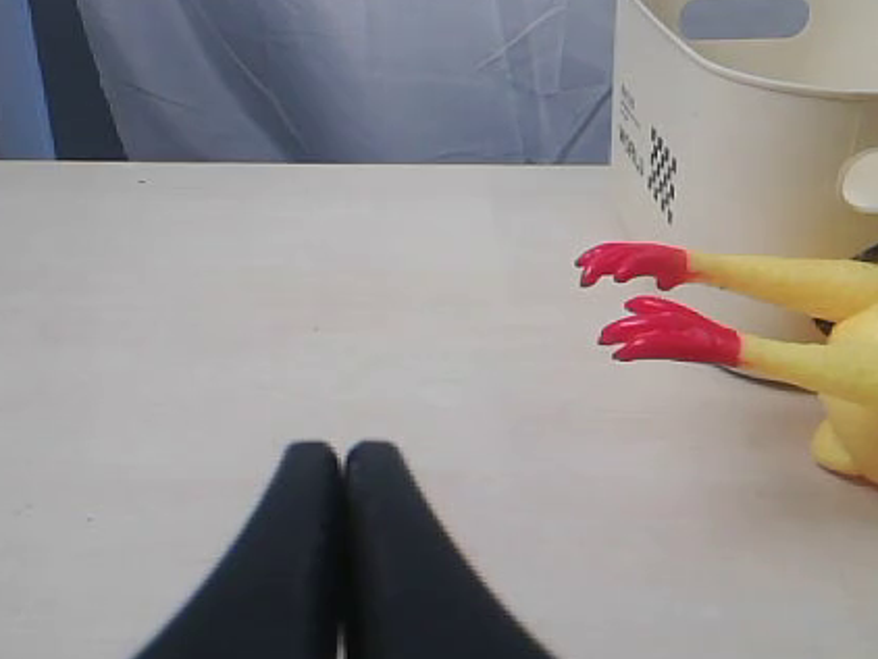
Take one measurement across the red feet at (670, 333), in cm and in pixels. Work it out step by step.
Real size ≈ 2.0 cm
Edge pixels: (670, 358), (672, 302)
Size in pixels = √((672 - 670)² + (358 - 302)²) = 56 px
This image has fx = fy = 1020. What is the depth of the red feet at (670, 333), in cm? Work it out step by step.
Depth = focal length × real size / size in pixels = 1020 × 2.0 / 56 = 36.4 cm
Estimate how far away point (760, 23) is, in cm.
79.4
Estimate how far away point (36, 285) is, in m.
0.561
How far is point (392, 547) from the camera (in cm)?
9.0
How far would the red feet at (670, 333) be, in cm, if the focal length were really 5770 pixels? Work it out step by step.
Depth = focal length × real size / size in pixels = 5770 × 2.0 / 56 = 206.1 cm
